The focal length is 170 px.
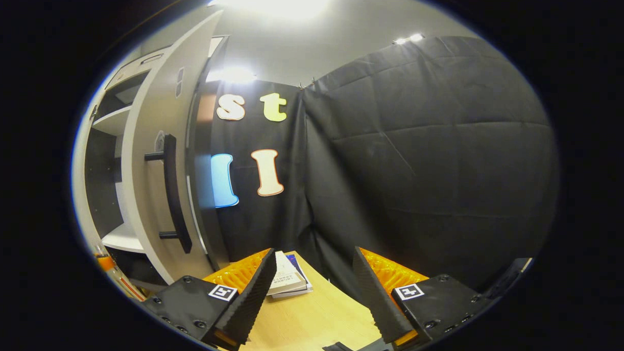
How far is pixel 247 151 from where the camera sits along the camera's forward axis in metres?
0.915

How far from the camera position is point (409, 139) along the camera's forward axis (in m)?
0.583

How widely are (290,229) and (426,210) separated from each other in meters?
0.846

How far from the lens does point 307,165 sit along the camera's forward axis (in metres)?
1.131

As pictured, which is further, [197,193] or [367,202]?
[367,202]

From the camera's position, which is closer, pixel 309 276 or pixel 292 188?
pixel 309 276

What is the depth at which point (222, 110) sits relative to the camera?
815 millimetres

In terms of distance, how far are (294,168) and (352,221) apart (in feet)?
1.851

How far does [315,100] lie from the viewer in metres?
1.094

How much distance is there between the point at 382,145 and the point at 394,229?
450mm

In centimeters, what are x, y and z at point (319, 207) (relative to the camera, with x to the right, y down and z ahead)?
(4.7, 23.3, 101.5)

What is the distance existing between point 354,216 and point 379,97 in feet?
2.375

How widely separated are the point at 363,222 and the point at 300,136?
799mm

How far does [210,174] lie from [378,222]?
77.7 centimetres

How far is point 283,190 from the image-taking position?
1040 mm

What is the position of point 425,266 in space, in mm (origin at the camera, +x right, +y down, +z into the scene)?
(519, 466, 492)

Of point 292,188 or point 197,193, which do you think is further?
point 292,188

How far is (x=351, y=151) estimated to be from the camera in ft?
2.762

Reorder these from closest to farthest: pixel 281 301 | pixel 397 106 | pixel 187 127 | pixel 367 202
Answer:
pixel 187 127 → pixel 281 301 → pixel 397 106 → pixel 367 202

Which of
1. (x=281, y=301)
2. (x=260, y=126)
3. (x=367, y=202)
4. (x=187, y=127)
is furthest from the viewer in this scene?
(x=260, y=126)

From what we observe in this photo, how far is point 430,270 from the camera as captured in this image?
46.6 centimetres

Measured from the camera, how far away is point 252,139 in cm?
94.7

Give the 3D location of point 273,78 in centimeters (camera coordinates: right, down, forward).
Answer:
(-32.4, -93.2, 112.8)
